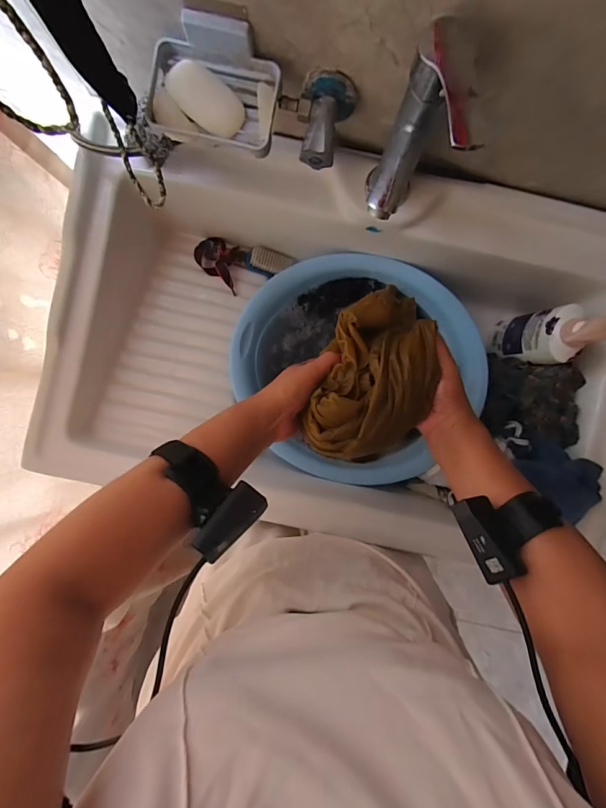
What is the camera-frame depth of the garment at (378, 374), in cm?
40.3
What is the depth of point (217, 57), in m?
0.351
